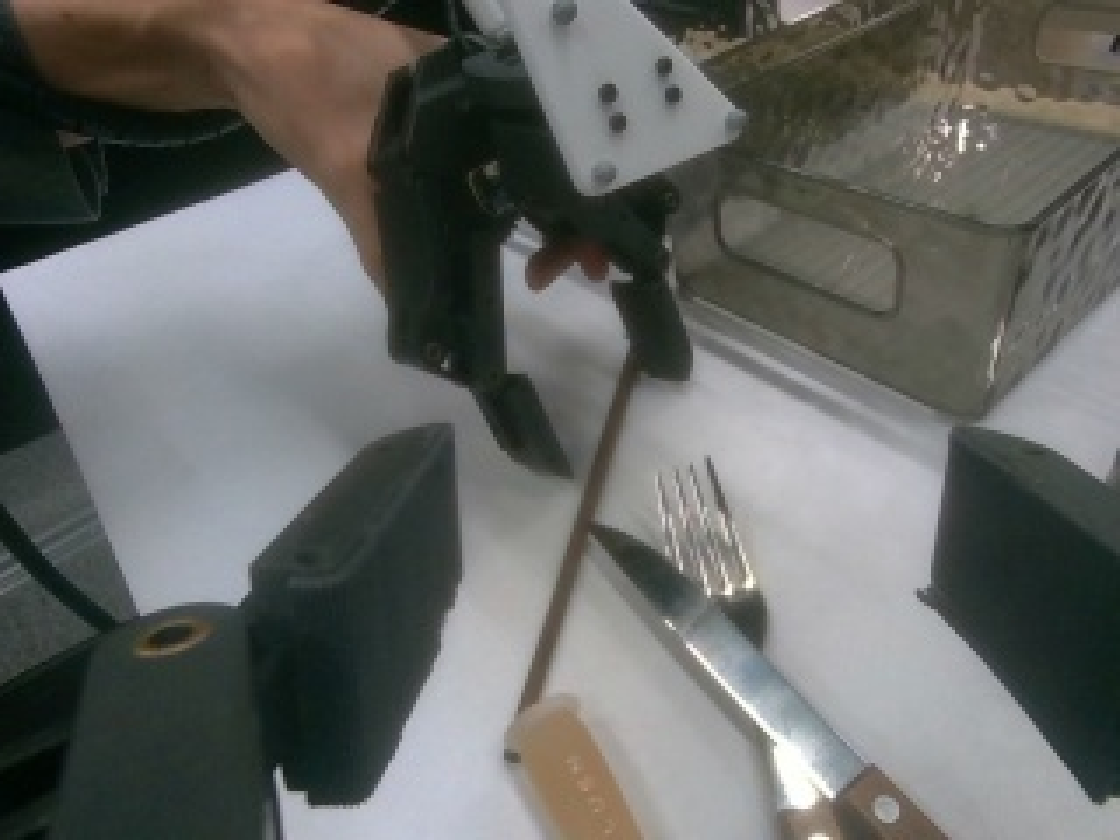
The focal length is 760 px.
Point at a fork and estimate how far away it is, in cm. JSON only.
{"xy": [698, 540], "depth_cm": 24.3}
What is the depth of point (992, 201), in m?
0.373
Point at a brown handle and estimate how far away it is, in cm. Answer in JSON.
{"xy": [873, 799], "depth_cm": 17.2}
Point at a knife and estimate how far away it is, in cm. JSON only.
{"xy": [715, 652], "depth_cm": 20.8}
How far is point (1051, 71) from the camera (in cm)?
42.1
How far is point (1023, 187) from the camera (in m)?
0.381
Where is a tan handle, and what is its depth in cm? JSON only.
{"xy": [582, 796], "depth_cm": 17.6}
